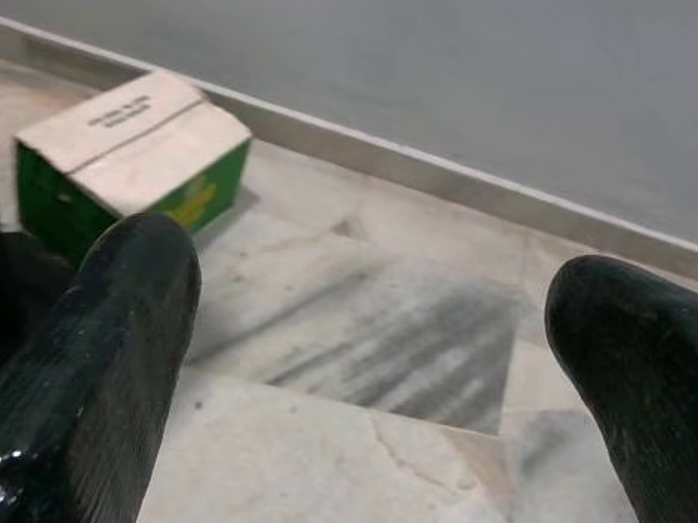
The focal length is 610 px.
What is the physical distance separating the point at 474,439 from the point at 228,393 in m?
0.38

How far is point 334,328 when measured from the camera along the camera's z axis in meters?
0.97

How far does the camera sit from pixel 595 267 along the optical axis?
0.09m

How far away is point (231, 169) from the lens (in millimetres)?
933

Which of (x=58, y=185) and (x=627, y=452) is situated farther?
(x=58, y=185)

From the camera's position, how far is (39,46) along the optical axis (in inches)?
40.56

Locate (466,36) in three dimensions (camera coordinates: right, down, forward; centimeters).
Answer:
(18.8, -35.9, 94.8)

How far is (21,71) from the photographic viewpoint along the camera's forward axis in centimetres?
105.9

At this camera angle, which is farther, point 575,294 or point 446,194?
point 446,194

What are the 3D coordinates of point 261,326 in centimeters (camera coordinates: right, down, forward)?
(-13.3, 10.1, 93.3)

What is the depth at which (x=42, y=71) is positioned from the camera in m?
1.07

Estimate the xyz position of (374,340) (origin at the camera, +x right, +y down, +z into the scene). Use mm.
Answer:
(43, 128, 983)

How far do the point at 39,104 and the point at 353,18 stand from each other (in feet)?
1.86

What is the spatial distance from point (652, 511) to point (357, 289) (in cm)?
95.1

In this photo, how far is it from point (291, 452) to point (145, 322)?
2.675 feet

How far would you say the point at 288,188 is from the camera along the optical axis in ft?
3.62

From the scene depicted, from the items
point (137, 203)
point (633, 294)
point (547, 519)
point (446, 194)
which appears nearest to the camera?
point (633, 294)

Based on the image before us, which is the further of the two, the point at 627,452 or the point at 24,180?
the point at 24,180

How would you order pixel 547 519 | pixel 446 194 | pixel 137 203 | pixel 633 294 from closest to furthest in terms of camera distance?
pixel 633 294 < pixel 137 203 < pixel 547 519 < pixel 446 194

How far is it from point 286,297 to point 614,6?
0.67 m

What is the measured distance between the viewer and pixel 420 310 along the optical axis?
1044mm

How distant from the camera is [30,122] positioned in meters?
1.01

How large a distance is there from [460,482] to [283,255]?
0.45m
